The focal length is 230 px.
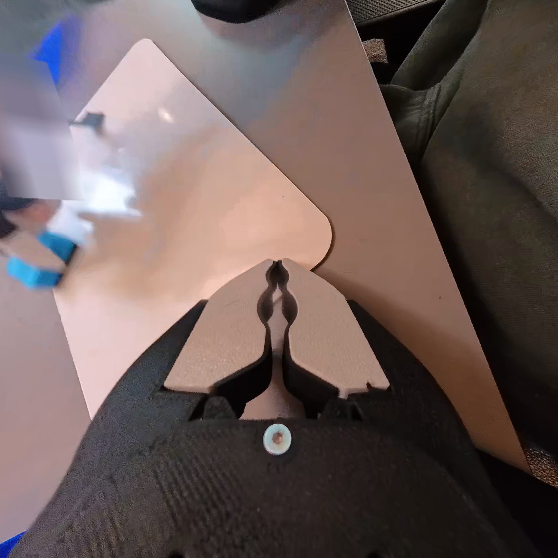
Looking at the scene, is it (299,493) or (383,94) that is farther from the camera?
(383,94)

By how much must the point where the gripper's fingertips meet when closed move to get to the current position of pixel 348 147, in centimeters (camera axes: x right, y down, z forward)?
(4.4, -7.4, 0.4)

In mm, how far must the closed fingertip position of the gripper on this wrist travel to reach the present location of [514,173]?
116

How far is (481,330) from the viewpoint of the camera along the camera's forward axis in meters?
0.113

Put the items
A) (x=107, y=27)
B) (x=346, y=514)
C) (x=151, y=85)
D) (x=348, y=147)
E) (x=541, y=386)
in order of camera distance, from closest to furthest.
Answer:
1. (x=346, y=514)
2. (x=541, y=386)
3. (x=348, y=147)
4. (x=151, y=85)
5. (x=107, y=27)

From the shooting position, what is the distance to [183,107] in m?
0.209

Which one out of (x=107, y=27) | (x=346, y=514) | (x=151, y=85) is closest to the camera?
(x=346, y=514)

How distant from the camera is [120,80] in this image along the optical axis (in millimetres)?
253

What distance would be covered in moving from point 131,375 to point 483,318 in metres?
0.148

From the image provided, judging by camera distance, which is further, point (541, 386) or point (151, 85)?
point (151, 85)

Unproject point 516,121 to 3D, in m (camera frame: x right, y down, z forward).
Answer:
(0.100, -0.067, 0.099)

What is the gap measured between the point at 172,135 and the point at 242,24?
11.2cm

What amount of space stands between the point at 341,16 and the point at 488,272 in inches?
7.90

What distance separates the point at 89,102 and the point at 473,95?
0.365 metres

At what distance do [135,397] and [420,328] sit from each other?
0.404ft

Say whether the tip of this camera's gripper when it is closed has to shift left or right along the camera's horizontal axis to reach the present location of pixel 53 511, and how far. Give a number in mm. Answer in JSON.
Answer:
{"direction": "left", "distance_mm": 41}

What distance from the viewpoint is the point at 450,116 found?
126mm

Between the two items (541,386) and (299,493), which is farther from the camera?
(541,386)

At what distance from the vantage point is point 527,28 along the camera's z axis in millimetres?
99

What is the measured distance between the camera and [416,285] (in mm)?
122

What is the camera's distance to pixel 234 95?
19.1 centimetres

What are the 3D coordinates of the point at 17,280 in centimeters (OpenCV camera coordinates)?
(-28.8, 0.1, 25.8)

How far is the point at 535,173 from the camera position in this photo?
0.307ft

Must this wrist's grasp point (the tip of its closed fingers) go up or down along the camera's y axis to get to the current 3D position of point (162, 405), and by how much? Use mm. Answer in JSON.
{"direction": "down", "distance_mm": 41}

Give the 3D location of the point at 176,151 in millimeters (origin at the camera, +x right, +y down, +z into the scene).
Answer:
(-89, -111, 203)

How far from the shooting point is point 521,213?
3.93 inches

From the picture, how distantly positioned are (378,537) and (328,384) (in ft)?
0.098
